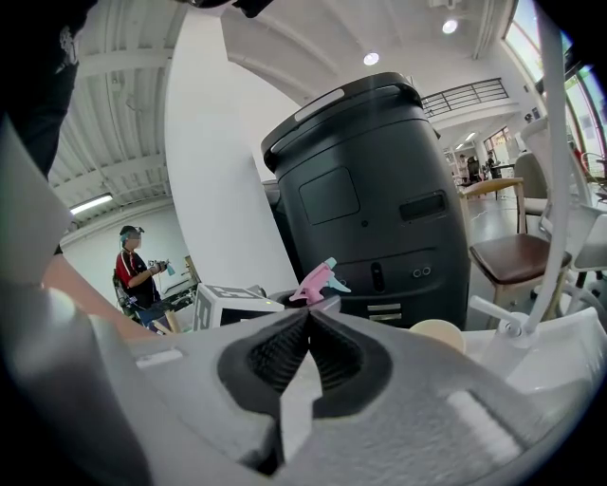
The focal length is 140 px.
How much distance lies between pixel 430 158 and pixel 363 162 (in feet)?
0.537

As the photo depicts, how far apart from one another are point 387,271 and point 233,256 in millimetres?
400

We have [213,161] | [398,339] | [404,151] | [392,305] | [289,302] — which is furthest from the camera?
[392,305]

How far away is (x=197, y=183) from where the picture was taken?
28.5 cm

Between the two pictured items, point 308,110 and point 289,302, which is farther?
point 308,110

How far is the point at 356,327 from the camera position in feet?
0.242

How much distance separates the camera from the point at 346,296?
430mm

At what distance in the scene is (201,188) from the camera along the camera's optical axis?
29.1cm

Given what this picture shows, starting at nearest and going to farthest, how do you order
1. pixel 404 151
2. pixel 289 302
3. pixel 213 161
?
pixel 289 302
pixel 404 151
pixel 213 161

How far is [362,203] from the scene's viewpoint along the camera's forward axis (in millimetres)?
336

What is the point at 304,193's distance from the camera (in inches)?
16.00

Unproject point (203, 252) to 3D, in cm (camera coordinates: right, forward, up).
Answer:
(-23.0, 28.4, -2.8)

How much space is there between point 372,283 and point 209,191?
497 mm

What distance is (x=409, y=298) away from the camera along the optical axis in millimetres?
334

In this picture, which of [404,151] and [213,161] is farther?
[213,161]

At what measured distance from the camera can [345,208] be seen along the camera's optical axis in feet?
1.182

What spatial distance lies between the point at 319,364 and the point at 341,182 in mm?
362

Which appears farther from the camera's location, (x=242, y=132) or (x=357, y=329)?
(x=242, y=132)

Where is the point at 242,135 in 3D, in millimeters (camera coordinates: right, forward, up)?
(-204, 382, 342)

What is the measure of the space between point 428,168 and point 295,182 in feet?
1.163

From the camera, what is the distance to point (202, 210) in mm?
291

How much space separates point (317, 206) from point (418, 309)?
42.2 centimetres

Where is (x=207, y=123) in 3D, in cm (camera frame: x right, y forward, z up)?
(-28.4, 29.8, 33.8)
